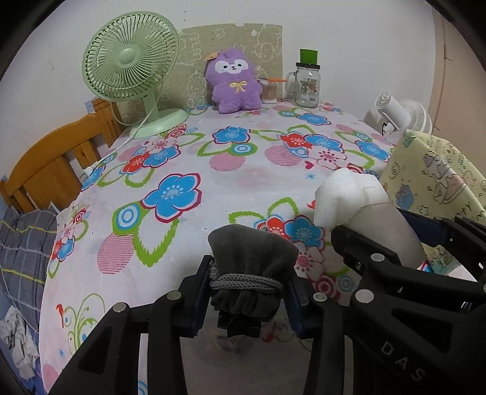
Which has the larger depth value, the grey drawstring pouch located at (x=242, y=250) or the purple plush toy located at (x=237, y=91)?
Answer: The purple plush toy
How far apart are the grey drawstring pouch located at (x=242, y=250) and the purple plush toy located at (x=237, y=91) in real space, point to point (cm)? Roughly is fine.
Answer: 45 centimeters
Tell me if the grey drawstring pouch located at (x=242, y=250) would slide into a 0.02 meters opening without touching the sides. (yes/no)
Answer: No
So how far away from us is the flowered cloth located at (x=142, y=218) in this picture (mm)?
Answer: 201 millimeters
